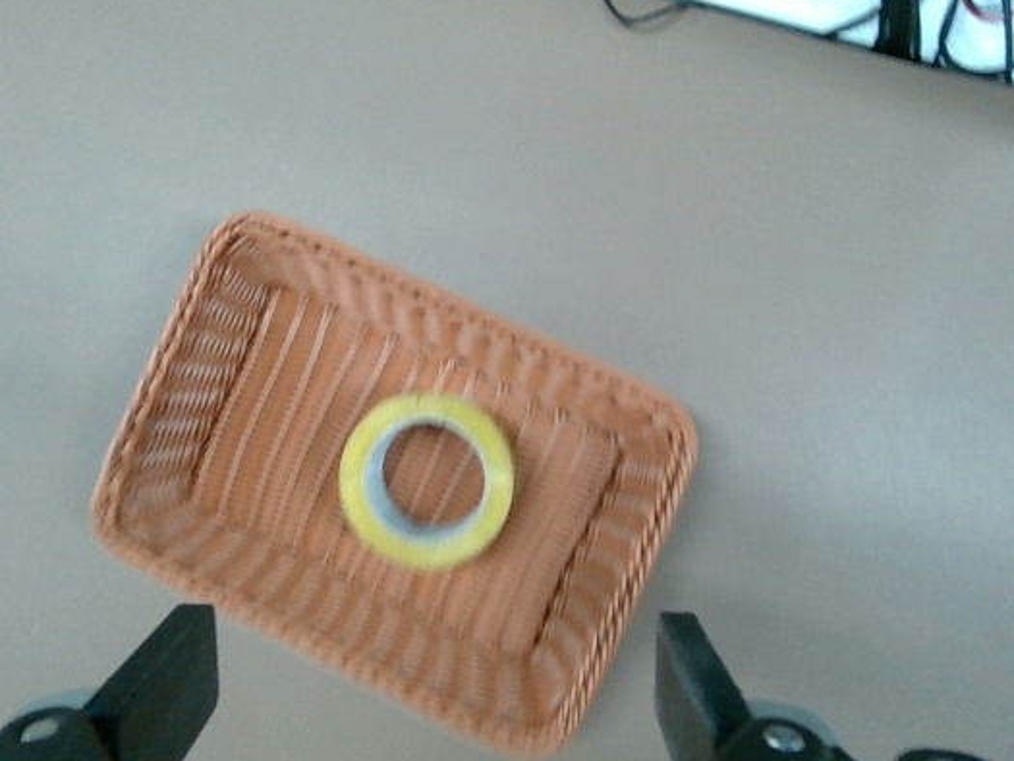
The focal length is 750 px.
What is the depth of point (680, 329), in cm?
52.8
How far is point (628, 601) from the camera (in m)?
0.465
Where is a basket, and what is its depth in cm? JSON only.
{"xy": [192, 400], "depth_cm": 52.1}
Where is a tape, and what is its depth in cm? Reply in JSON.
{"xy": [429, 481], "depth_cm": 53.5}
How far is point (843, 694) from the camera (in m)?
0.512
